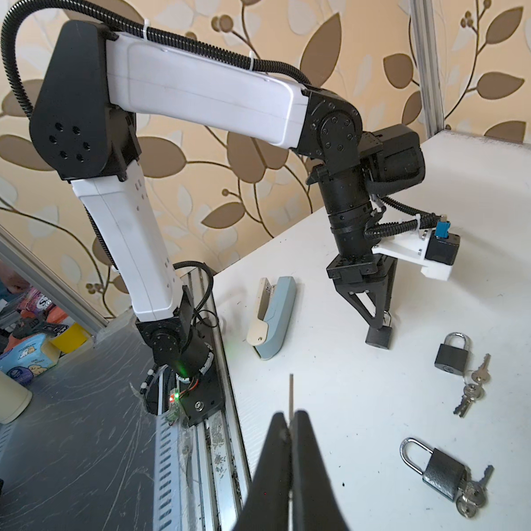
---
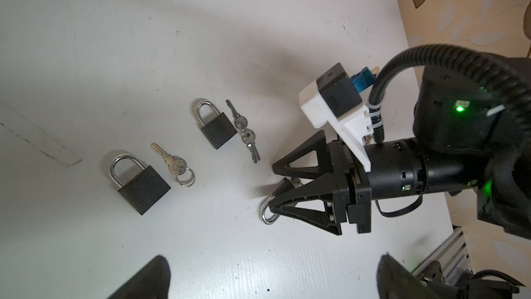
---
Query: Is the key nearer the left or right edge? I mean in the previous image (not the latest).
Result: right
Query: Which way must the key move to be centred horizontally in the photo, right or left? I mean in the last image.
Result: right
